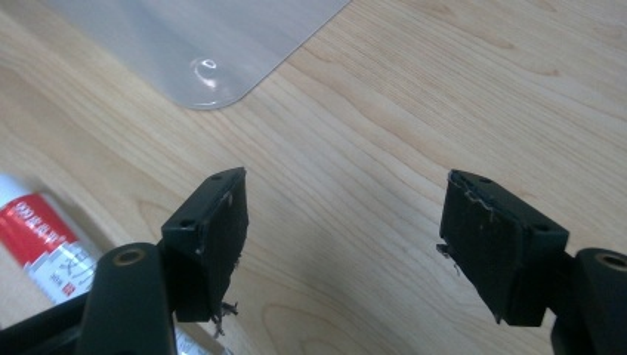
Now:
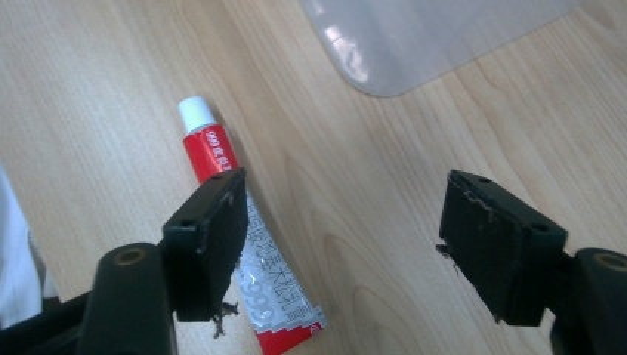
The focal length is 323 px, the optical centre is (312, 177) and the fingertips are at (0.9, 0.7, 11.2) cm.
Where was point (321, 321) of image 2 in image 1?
out of view
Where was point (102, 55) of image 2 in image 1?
out of view
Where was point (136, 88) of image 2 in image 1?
out of view
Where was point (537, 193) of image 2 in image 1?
[409, 136]
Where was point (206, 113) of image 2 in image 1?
[12, 187]
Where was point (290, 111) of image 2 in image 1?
[129, 155]
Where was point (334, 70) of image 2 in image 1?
[166, 100]
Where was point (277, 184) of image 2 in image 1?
[135, 234]
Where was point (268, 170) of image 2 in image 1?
[121, 224]
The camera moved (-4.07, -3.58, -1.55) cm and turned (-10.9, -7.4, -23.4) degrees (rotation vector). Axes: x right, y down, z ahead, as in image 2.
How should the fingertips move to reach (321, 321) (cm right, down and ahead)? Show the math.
Match in image 1: out of view, so can't triangulate
Estimated depth ~ 15.0 cm
Right of the camera = (x - centre x) * depth / focal length = (321 - 312) * 15.0 / 323 = 0.4 cm
Down from the camera = (y - centre y) * depth / focal length = (321 - 177) * 15.0 / 323 = 6.7 cm
Offset = (right, down, depth) - fingertips = (0.4, 6.7, 15.0) - (0.9, 0.7, 11.2) = (-0.5, 6.0, 3.8) cm
Is that point where the fingertips would close? no
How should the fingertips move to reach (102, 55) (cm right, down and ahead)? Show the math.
Match in image 1: out of view, so can't triangulate
Estimated depth ~ 17.2 cm
Right of the camera ~ -11.3 cm
Down from the camera ~ -6.6 cm
Offset = (right, down, depth) - fingertips = (-11.3, -6.6, 17.2) - (0.9, 0.7, 11.2) = (-12.2, -7.3, 6.0) cm
Is that point where the fingertips would close? no
